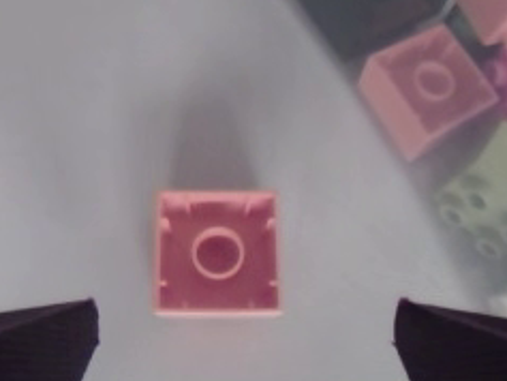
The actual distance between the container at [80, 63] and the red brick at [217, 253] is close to 3 in.
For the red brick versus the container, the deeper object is the container.
